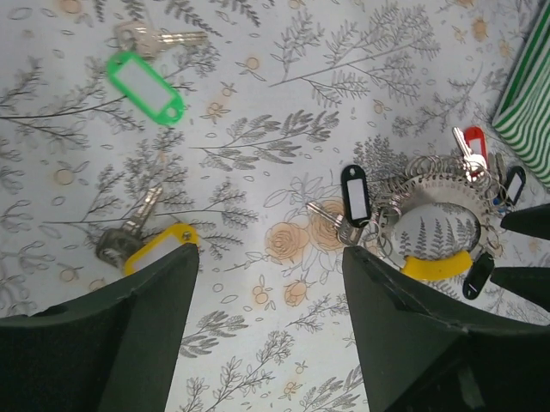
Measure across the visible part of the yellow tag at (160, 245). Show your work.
True size ~ 4.3 cm
Edges: (127, 261), (195, 230)
Size in the image = sqrt((195 - 127)**2 + (261 - 230)**2) = 75 px
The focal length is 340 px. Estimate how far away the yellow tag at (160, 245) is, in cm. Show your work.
Distance from the camera = focal length * true size / size in the image = 340 * 4.3 / 75 = 19.5 cm
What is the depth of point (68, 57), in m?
0.181
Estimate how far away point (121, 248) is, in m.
0.193
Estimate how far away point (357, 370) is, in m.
0.265
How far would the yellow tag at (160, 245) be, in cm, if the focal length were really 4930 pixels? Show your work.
Distance from the camera = focal length * true size / size in the image = 4930 * 4.3 / 75 = 282.7 cm
